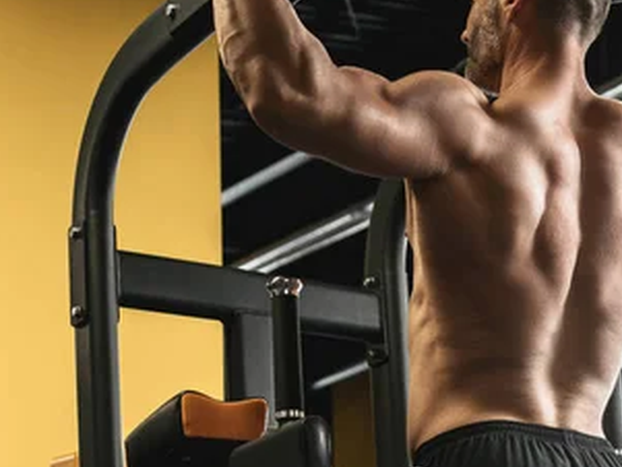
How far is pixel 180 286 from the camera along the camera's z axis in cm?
300

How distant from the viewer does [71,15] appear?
4.10 metres

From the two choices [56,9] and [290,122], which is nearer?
[290,122]

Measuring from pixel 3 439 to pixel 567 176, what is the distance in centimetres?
179

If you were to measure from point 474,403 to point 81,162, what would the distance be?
102 centimetres

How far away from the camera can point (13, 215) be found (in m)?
3.83

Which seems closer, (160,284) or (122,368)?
(160,284)

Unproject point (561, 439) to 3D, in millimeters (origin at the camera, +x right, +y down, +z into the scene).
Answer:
(306, 252, 2141)

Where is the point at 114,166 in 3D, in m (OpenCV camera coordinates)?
(-0.32, -0.11, 2.89)

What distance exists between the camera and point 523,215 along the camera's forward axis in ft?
7.09

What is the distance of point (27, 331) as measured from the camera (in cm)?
377

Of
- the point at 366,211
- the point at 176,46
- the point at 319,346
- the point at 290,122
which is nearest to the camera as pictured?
the point at 290,122

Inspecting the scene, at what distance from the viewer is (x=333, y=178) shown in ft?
29.6

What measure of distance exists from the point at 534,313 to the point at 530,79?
34 cm

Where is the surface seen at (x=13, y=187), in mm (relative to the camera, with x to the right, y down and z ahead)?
(-642, -101, 3850)

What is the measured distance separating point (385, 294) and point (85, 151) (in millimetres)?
594

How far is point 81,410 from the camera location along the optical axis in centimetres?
277

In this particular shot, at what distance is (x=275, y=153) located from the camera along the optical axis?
8.92 meters

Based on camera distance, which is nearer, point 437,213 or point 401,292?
point 437,213

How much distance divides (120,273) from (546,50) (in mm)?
916

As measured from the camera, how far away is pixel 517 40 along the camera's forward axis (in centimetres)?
235

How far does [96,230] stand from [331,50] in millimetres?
5070

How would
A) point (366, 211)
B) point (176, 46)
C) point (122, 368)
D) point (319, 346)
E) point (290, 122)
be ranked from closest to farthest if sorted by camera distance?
point (290, 122) < point (176, 46) < point (122, 368) < point (366, 211) < point (319, 346)
